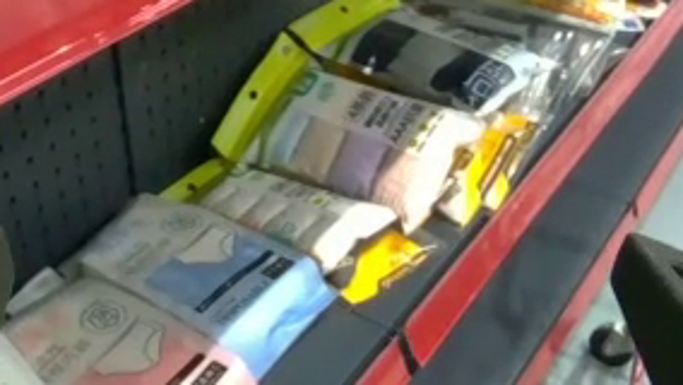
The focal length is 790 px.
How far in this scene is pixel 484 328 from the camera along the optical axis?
3.889 ft

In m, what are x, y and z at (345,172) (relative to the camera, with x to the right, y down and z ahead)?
(0.001, -0.018, 0.746)

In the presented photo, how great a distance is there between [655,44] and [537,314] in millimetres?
408

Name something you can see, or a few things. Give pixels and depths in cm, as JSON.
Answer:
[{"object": "packs", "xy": [212, 316], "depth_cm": 58.6}]

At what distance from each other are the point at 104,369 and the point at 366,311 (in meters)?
0.23

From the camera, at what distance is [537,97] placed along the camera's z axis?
839mm

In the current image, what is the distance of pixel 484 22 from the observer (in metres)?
0.98

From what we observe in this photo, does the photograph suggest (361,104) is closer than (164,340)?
No

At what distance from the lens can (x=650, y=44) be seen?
3.658ft

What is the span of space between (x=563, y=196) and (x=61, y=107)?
996 millimetres

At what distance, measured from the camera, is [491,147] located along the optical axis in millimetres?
782

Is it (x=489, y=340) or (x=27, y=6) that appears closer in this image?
(x=27, y=6)

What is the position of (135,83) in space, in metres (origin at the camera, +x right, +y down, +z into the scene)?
(-0.192, -0.101, 0.733)

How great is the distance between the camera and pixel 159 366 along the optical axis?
0.55m

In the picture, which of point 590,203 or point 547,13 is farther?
point 590,203

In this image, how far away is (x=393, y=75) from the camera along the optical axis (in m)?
0.80

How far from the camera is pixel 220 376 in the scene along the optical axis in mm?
548

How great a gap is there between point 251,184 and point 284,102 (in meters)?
0.11
